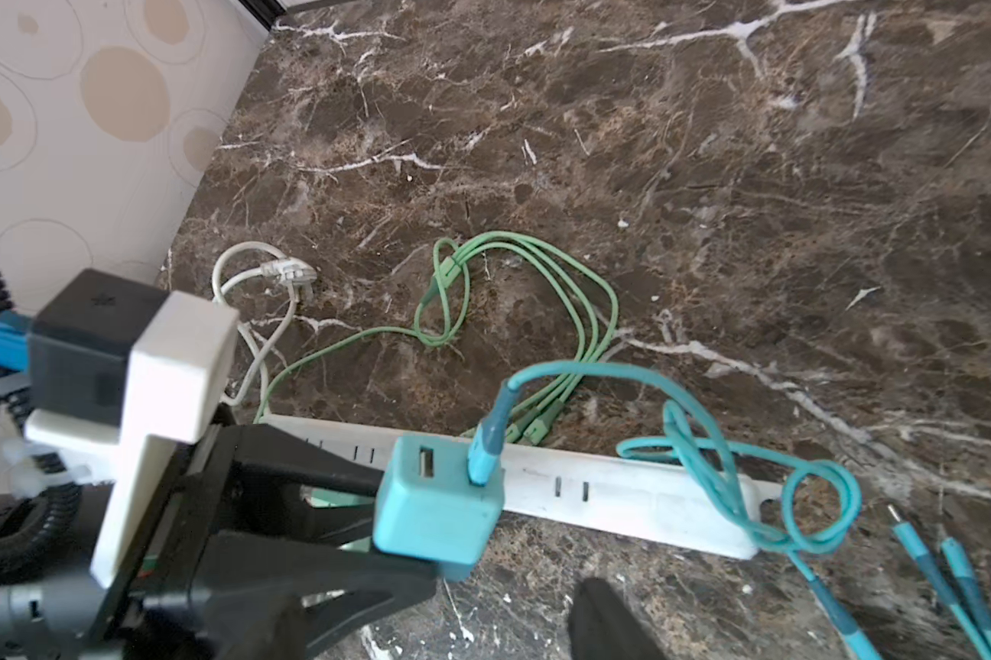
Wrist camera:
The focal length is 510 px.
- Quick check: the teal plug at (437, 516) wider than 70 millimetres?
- no
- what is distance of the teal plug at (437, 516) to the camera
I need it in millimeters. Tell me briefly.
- Estimated at 175 millimetres.
